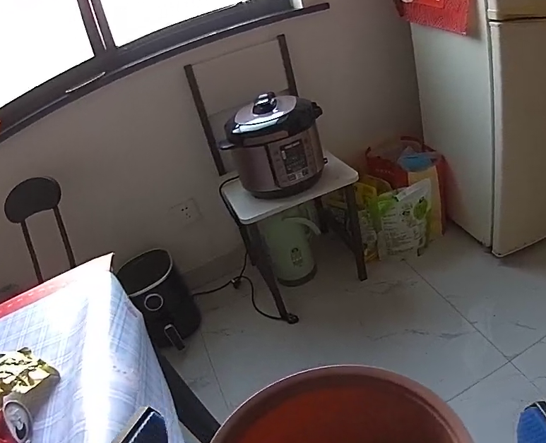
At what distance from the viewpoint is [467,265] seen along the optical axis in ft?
4.843

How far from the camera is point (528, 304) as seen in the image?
124.3 centimetres

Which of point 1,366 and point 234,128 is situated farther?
point 234,128

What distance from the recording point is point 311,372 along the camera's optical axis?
431 millimetres

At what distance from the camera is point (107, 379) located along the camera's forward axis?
447 mm

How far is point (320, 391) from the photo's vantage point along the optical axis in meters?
0.429

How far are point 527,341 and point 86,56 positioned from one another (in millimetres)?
1791

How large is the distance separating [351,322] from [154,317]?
69.1 centimetres

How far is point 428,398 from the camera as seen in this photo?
0.367 meters

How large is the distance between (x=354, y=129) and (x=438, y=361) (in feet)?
3.194

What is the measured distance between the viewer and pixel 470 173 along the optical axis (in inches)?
56.26

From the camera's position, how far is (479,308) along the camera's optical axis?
129.7 centimetres

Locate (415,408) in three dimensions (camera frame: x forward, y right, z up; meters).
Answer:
(0.382, 0.138, -0.183)

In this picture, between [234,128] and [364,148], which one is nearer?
[234,128]

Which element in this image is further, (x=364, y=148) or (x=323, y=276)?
(x=364, y=148)

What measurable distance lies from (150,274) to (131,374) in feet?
3.672

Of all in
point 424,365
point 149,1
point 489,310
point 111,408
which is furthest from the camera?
point 149,1

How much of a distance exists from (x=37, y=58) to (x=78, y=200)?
1.854ft

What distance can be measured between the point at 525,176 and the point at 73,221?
5.247ft

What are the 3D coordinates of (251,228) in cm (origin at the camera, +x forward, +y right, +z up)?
(134.2, -6.5, -2.0)

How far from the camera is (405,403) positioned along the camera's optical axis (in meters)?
0.391

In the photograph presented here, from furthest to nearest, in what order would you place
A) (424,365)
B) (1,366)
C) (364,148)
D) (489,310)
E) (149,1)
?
(364,148) > (149,1) > (489,310) > (424,365) > (1,366)

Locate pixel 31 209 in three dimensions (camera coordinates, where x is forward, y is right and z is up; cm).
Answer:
(126.0, -78.8, 6.5)
